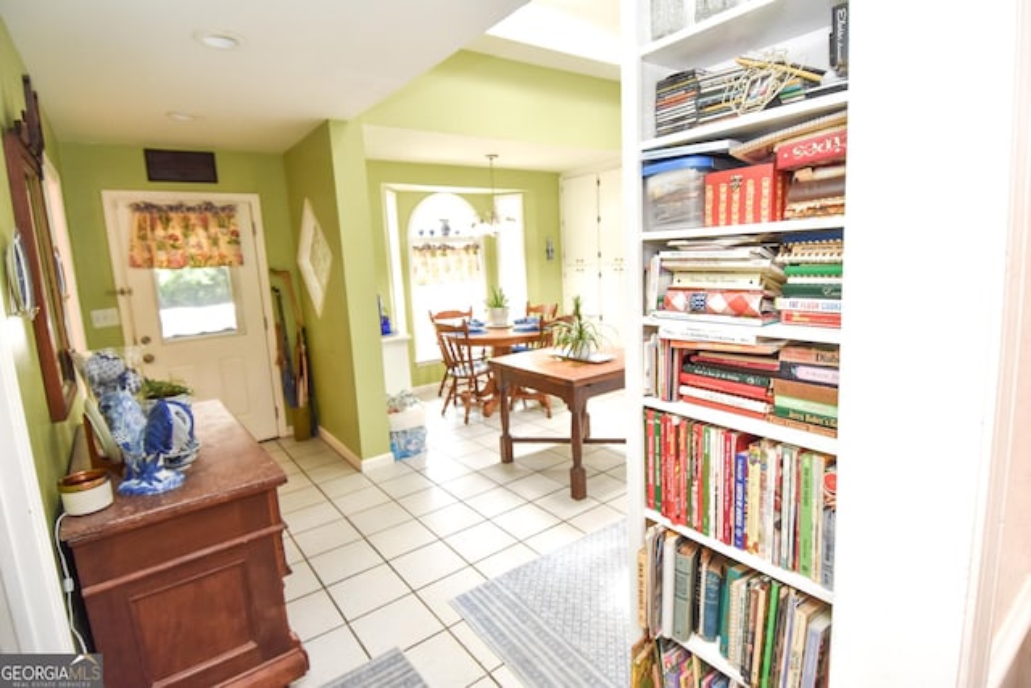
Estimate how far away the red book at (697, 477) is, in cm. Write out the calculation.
Opposite edges: (697, 421), (695, 529)
Actual size ≈ 28.6 cm
Apparent size = sqrt((697 - 695)^2 + (529 - 421)^2) = 108 px
Focal length ≈ 530 px
Depth = focal length * actual size / apparent size = 530 * 28.6 / 108 = 140.4 cm
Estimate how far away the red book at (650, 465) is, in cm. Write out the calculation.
Opposite edges: (650, 409), (650, 508)
Actual size ≈ 28.4 cm
Apparent size = 508 - 409 = 99 px
Depth = focal length * actual size / apparent size = 530 * 28.4 / 99 = 152.0 cm
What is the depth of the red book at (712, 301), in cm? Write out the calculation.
Opposite edges: (662, 301), (775, 305)
Actual size ≈ 27.8 cm
Apparent size = sqrt((775 - 662)^2 + (305 - 301)^2) = 113 px
Depth = focal length * actual size / apparent size = 530 * 27.8 / 113 = 130.4 cm
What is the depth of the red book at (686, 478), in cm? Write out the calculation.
Opposite edges: (686, 419), (686, 525)
Actual size ≈ 28.8 cm
Apparent size = 525 - 419 = 106 px
Depth = focal length * actual size / apparent size = 530 * 28.8 / 106 = 144.0 cm
